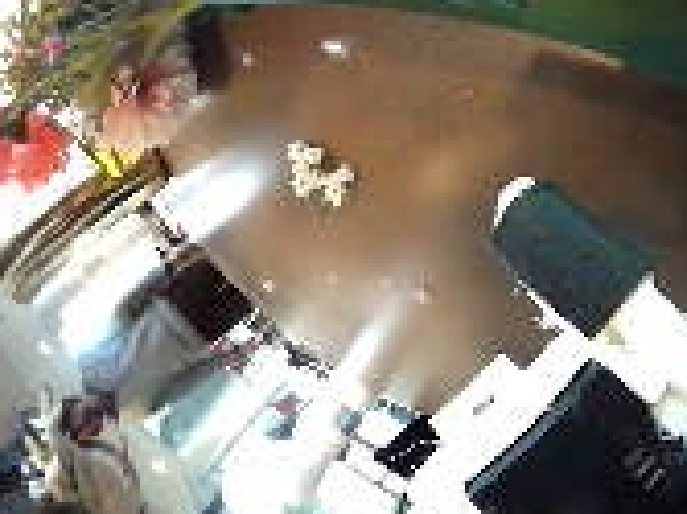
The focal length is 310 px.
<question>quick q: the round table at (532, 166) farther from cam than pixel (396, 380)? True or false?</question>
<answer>false</answer>
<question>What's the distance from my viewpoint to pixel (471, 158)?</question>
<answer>approx. 10 cm</answer>
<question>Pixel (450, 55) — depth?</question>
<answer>approx. 8 cm</answer>
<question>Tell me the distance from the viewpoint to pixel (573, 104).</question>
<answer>approx. 6 cm</answer>
